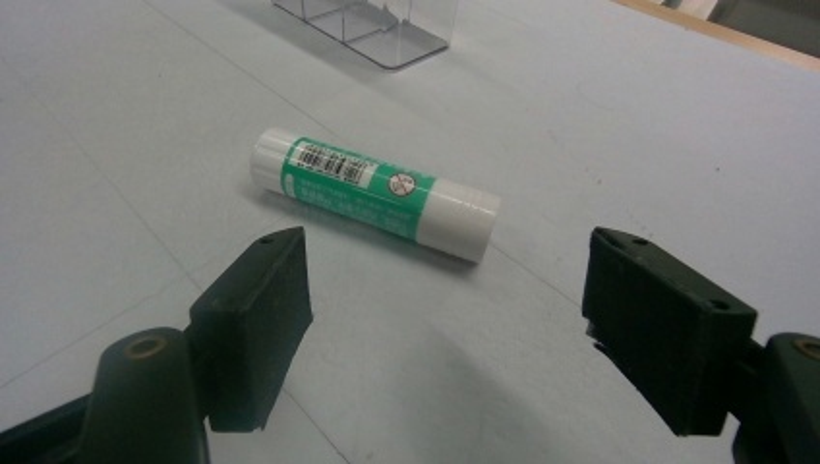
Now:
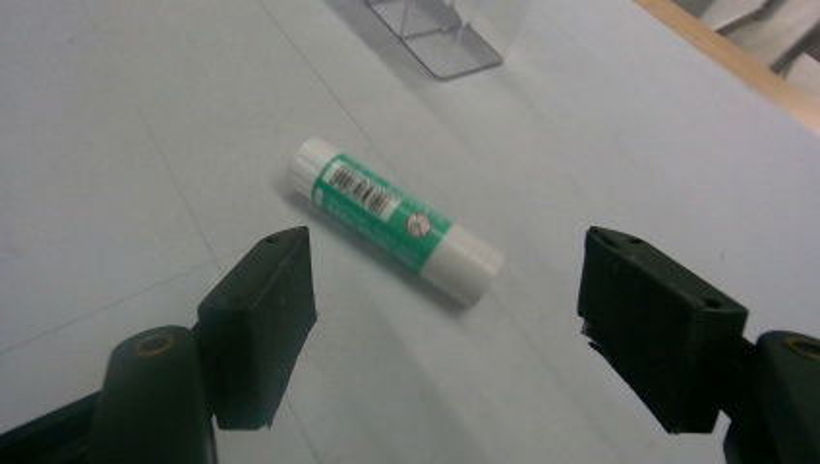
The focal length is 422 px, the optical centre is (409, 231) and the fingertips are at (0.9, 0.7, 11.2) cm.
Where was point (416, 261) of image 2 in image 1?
[409, 223]
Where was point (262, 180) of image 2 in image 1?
[226, 188]
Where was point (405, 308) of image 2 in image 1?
[408, 280]
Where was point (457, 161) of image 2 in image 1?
[427, 136]
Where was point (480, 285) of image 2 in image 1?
[482, 231]
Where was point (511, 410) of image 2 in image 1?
[554, 358]
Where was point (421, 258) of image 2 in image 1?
[413, 217]
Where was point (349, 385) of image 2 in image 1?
[365, 371]
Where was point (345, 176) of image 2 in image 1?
[312, 156]
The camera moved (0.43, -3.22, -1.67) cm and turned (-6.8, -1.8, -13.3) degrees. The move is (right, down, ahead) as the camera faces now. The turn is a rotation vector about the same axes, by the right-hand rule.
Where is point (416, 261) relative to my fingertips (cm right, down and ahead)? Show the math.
In image 1: (409, 223)
Lens distortion: small
Corrected for the turn = (409, 223) rotated by (6.8, 1.8, 13.3) degrees = (430, 175)
Parallax in y = 175 - 261 = -86 px
Pixels from centre = 175 - 231 = -56 px
Depth = (focal length * move down - pixels from centre * move ahead) / parallax = (422 * (-3.22) - (-56) * (-1.67)) / (-86) = (-1358.84 - 93.52) / (-86) = -1452.36 / (-86) = 16.9 cm
Right of the camera = (x - centre x) * depth / focal length = (416 - 409) * 16.9 / 422 = 0.3 cm
Down from the camera = (y - centre y) * depth / focal length = (261 - 231) * 16.9 / 422 = 1.2 cm
From the fingertips = (right, down, depth) - fingertips = (0.3, 1.2, 16.9) - (0.9, 0.7, 11.2) = (-0.6, 0.5, 5.7) cm
Between the fingers? no
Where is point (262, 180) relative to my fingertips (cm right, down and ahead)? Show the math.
In image 1: (226, 188)
Lens distortion: small
Corrected for the turn = (226, 188) rotated by (6.8, 1.8, 13.3) degrees = (258, 97)
Parallax in y = 97 - 180 = -83 px
Pixels from centre = 97 - 231 = -134 px
Depth = (focal length * move down - pixels from centre * move ahead) / parallax = (422 * (-3.22) - (-134) * (-1.67)) / (-83) = (-1358.84 - 223.78) / (-83) = -1582.62 / (-83) = 19.1 cm
Right of the camera = (x - centre x) * depth / focal length = (262 - 409) * 19.1 / 422 = -6.7 cm
Down from the camera = (y - centre y) * depth / focal length = (180 - 231) * 19.1 / 422 = -2.3 cm
From the fingertips = (right, down, depth) - fingertips = (-6.7, -2.3, 19.1) - (0.9, 0.7, 11.2) = (-7.6, -3.0, 7.9) cm
Between the fingers? no
